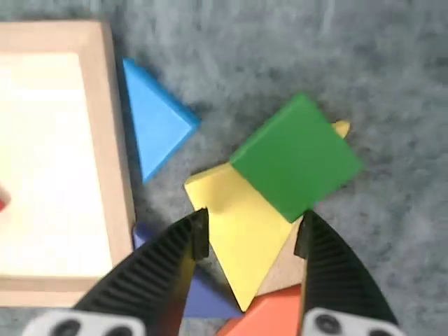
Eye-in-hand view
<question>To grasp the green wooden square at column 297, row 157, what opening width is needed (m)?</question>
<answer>0.034 m</answer>
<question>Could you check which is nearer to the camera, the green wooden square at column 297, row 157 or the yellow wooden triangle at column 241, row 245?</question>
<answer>the green wooden square</answer>
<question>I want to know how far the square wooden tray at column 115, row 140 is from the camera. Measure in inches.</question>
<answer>4.7 in</answer>
